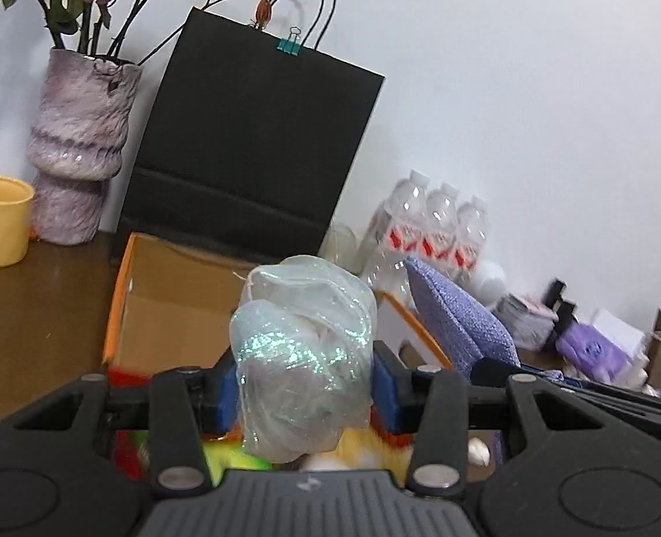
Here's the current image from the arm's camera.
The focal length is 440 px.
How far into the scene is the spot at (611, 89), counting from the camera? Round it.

That's 71 cm.

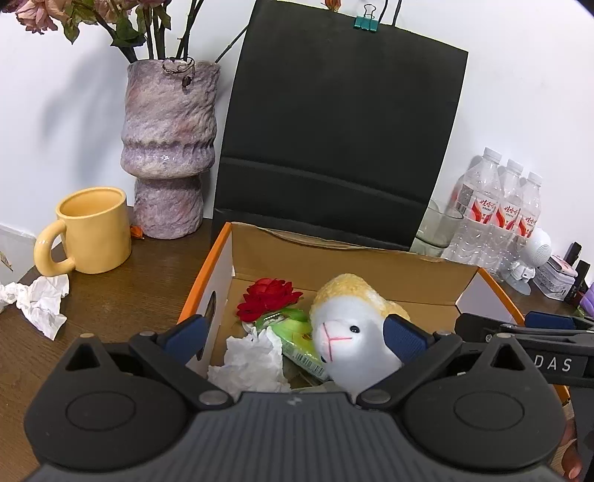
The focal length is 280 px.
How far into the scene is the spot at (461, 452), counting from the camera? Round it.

That's 4 cm.

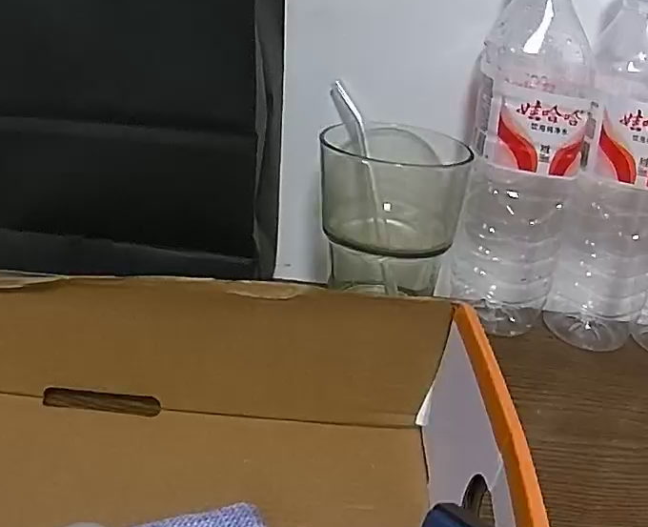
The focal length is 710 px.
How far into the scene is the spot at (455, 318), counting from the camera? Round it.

That's 30 cm.

